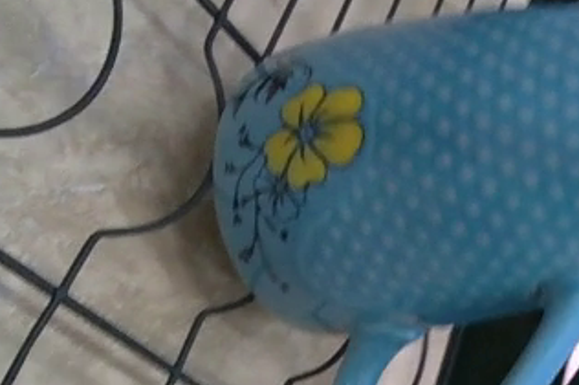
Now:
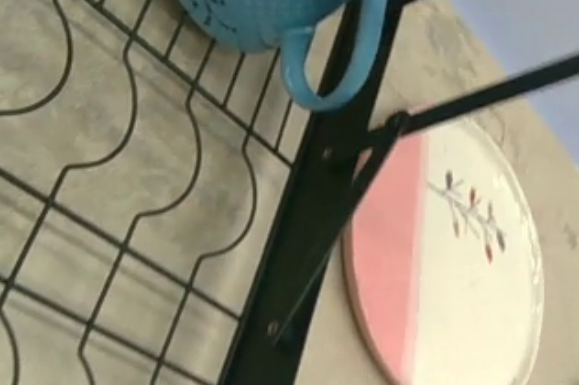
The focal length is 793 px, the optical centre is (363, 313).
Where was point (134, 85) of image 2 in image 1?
hidden
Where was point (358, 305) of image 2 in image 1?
out of view
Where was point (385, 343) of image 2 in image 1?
out of view
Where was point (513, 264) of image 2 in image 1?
out of view
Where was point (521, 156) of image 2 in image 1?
out of view
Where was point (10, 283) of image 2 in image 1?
out of view
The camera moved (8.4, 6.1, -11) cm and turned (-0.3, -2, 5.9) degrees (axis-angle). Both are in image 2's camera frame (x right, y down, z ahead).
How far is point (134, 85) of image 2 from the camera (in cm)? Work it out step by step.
Same point in image 1: hidden, so can't triangulate
Depth: about 36.2 cm
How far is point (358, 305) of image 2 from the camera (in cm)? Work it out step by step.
Same point in image 1: out of view, so can't triangulate
Depth: about 45.2 cm
